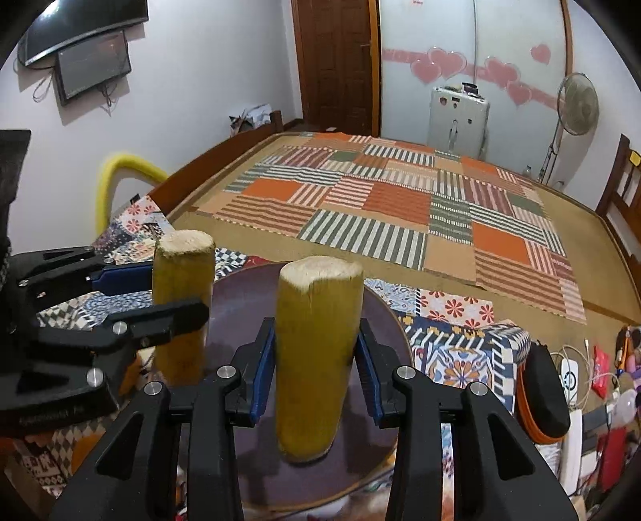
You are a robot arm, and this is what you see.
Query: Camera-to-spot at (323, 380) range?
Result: approximately 9 centimetres
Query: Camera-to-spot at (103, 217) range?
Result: approximately 90 centimetres
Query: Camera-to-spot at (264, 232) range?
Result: approximately 60 centimetres
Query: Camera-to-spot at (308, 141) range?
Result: approximately 104 centimetres
